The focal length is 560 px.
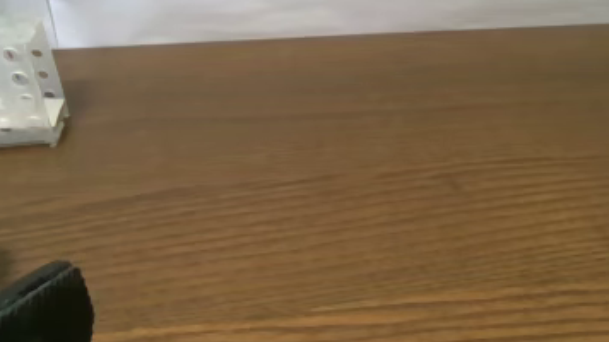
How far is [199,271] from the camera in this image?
1.150 ft

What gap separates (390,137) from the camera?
1.509 feet

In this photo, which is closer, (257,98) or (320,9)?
(257,98)

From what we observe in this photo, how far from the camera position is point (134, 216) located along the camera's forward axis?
1.292 ft

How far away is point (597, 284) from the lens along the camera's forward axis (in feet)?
1.068

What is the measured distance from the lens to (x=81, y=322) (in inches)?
4.13

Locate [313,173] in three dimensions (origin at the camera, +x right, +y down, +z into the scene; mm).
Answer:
(8, 1, 425)

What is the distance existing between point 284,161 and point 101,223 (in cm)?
13.5

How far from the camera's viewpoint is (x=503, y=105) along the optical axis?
49.8 cm

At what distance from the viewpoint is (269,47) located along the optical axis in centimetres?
60.9

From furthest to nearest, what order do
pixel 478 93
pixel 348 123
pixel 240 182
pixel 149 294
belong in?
pixel 478 93
pixel 348 123
pixel 240 182
pixel 149 294

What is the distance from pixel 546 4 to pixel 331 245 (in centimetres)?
44.4

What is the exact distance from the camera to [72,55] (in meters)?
0.603

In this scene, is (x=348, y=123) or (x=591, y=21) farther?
(x=591, y=21)

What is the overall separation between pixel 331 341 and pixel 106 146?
259 millimetres

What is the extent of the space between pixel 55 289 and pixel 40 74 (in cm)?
40.5

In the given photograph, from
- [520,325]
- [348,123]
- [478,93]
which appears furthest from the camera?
[478,93]

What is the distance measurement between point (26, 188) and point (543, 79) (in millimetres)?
463

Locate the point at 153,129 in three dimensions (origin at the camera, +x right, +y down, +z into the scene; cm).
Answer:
(-12.6, -3.6, 48.4)

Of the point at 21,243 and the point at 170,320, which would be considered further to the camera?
the point at 21,243

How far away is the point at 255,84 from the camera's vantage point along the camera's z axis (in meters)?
0.541

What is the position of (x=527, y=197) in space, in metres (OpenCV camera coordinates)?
(0.161, 0.019, 0.393)

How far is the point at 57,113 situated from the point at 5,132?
0.127 feet
